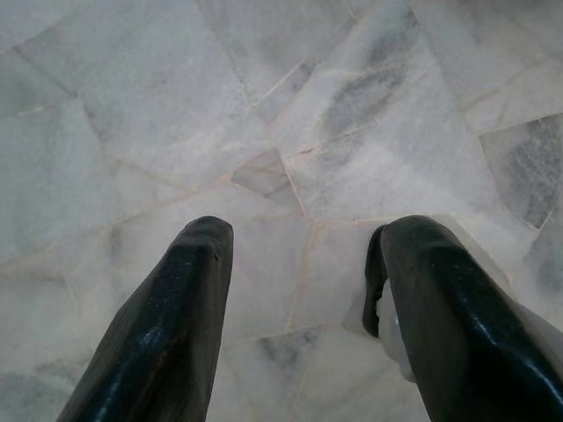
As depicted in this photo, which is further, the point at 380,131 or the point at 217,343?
the point at 380,131

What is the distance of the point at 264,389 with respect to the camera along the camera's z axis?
2.087ft

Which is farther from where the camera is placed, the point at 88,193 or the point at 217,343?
the point at 88,193

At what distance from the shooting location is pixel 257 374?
0.636 m

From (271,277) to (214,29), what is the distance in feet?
1.511

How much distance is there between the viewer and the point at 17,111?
26.20 inches

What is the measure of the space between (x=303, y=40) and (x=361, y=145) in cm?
21.8

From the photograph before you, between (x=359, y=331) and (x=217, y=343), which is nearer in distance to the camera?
(x=217, y=343)

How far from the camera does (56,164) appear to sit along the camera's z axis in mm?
660

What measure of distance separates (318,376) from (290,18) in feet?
2.111

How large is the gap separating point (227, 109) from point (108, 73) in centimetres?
23.2

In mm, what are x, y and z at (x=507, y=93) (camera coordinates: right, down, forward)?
(395, -202, 628)

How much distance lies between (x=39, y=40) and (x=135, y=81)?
0.202m

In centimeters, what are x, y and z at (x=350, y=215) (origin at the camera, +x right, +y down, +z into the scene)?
(11.8, 1.3, 62.9)

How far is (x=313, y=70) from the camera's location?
64.0cm

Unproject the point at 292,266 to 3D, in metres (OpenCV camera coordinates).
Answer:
(0.016, 0.104, 0.632)

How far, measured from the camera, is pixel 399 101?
24.94 inches

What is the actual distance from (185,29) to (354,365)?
2.219 ft

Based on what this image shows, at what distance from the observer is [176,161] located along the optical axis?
64.6cm

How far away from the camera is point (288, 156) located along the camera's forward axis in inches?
25.09

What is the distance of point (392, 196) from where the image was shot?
62.8cm
